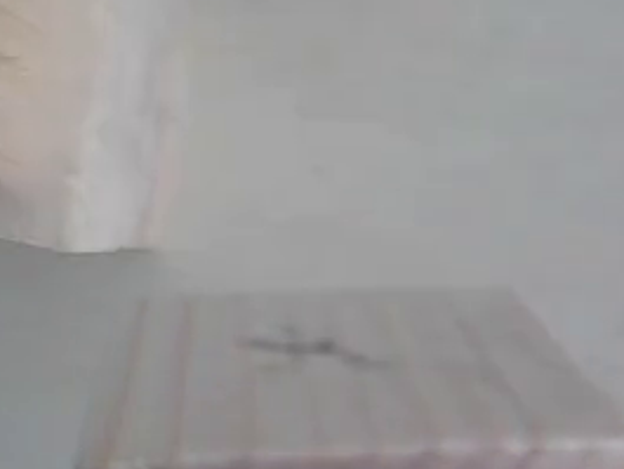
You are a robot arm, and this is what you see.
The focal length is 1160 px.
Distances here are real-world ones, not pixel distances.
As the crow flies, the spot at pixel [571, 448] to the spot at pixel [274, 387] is 3.0 cm.
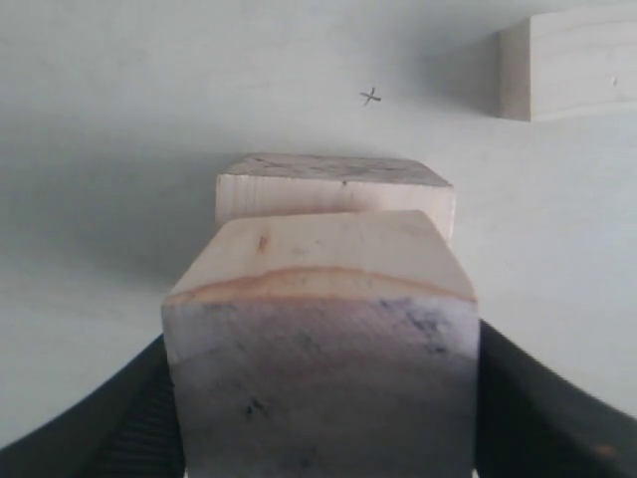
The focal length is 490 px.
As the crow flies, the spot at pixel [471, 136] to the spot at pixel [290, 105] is 8.7 cm.
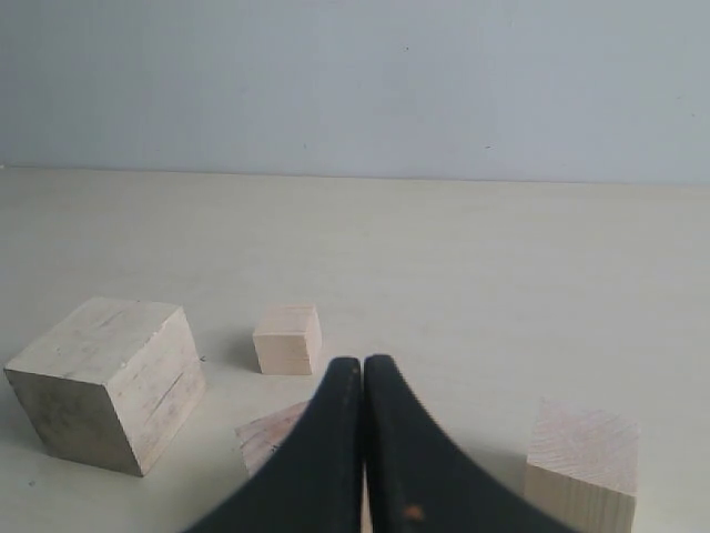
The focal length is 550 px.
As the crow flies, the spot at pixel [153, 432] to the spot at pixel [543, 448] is 23.8 cm.
